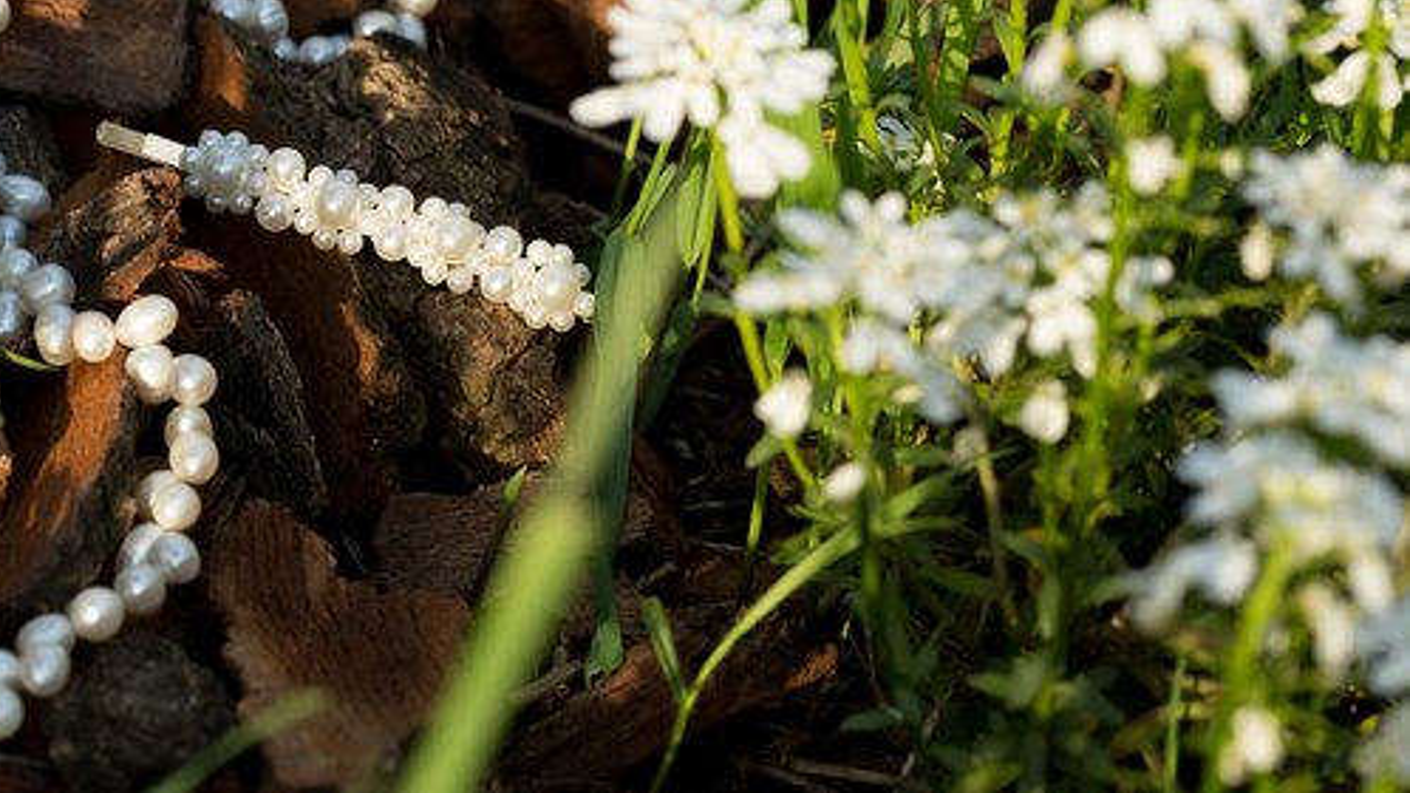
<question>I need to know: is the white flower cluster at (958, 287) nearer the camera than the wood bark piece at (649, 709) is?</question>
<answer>yes</answer>
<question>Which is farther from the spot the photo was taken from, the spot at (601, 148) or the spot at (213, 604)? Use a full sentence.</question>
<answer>Between the spot at (601, 148) and the spot at (213, 604), the more distant from the lens is the spot at (601, 148).</answer>
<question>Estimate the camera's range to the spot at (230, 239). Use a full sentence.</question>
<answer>The distance from the camera to the spot at (230, 239) is 57.9 cm.</answer>
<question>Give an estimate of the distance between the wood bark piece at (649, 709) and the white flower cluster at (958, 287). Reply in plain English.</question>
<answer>Straight-line distance, the wood bark piece at (649, 709) to the white flower cluster at (958, 287): 11.4 cm.</answer>
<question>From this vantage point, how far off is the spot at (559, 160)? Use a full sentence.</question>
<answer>By my estimate, the spot at (559, 160) is 68.2 cm from the camera.</answer>
